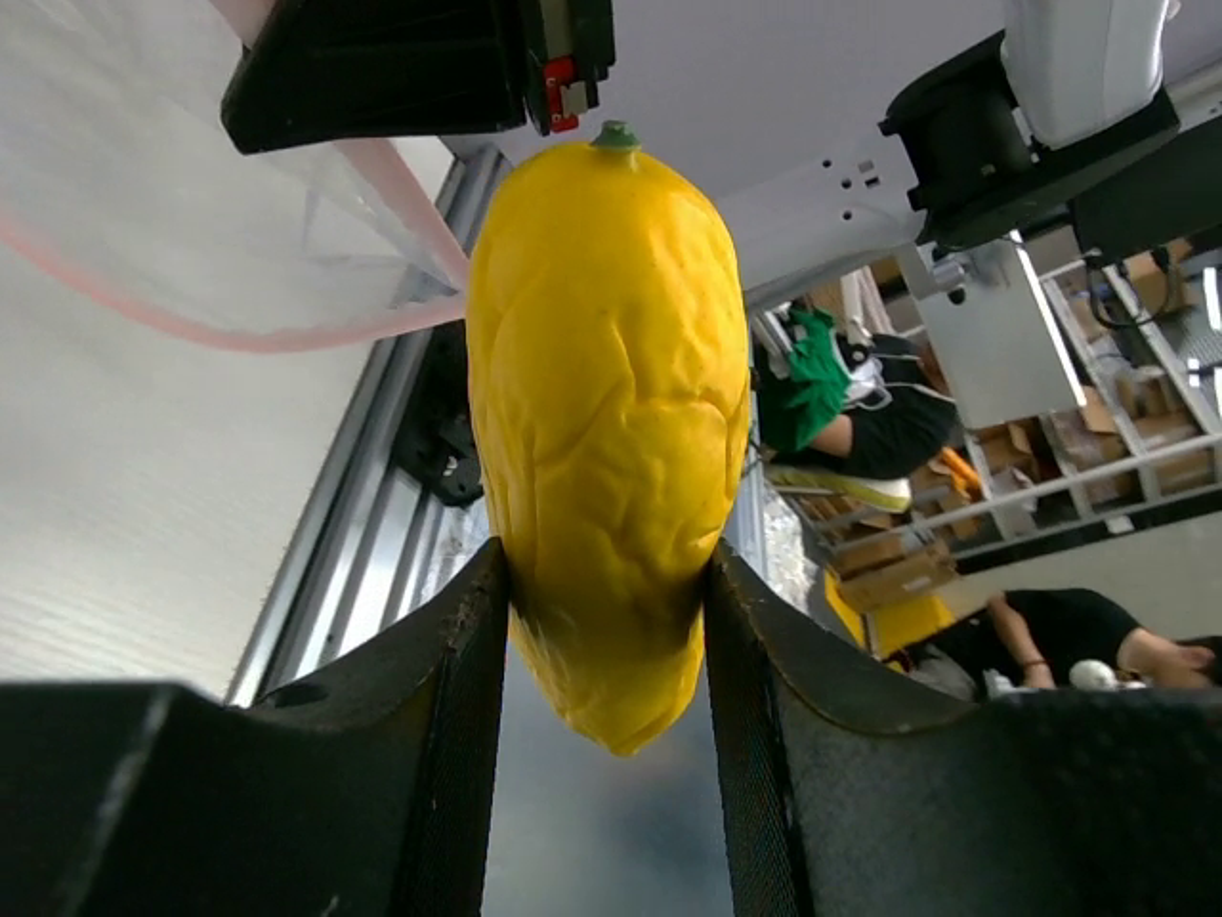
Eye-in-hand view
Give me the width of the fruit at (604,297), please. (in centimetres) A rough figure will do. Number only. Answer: 4
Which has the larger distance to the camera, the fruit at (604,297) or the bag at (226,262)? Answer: bag
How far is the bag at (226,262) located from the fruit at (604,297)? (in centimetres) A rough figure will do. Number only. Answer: 40
